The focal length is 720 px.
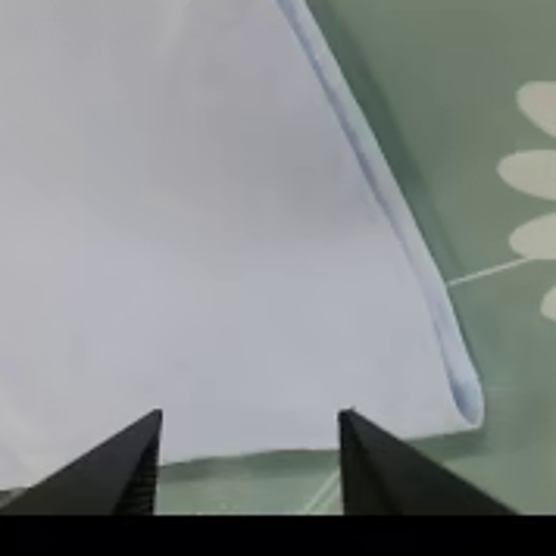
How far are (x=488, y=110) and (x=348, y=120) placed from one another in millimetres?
44

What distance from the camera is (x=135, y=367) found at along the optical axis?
1.025 ft

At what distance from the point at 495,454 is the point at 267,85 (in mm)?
147

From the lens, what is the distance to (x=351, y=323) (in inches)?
10.09

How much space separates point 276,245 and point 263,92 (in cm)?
5.4

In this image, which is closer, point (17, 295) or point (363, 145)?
point (363, 145)

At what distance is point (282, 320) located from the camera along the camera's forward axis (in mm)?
269

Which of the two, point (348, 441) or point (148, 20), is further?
point (148, 20)

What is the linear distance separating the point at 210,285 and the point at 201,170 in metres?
0.046

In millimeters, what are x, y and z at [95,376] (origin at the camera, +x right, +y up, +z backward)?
(-84, -45, -326)

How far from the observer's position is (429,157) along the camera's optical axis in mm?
225

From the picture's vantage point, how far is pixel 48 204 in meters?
0.305

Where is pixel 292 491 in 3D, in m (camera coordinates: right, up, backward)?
(0.006, -0.089, -0.295)

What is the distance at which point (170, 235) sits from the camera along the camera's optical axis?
280 mm

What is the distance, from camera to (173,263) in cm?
28.4

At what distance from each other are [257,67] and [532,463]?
161 mm

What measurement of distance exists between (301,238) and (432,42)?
7.8 cm

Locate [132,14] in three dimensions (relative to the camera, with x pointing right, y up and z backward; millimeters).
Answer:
(-52, 94, -256)

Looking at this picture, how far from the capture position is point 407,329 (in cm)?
24.7

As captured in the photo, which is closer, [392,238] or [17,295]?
[392,238]

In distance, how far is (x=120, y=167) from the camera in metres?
0.281
